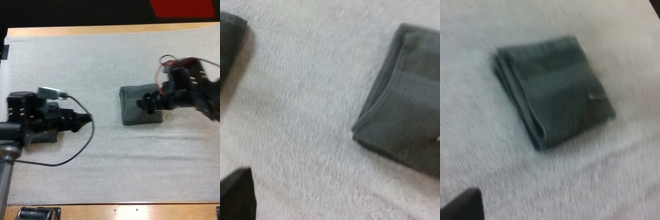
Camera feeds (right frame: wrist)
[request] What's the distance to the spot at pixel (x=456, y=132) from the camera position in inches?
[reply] 12.1 in
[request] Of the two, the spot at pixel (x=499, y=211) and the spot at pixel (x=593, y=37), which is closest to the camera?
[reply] The spot at pixel (x=499, y=211)
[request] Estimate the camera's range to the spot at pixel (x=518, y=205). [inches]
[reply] 11.8 in
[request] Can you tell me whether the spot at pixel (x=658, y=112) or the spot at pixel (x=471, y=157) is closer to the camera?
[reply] The spot at pixel (x=471, y=157)
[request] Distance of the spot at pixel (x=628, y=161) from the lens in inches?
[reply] 16.2 in
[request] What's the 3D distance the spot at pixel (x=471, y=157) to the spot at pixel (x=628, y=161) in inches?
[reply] 9.1 in
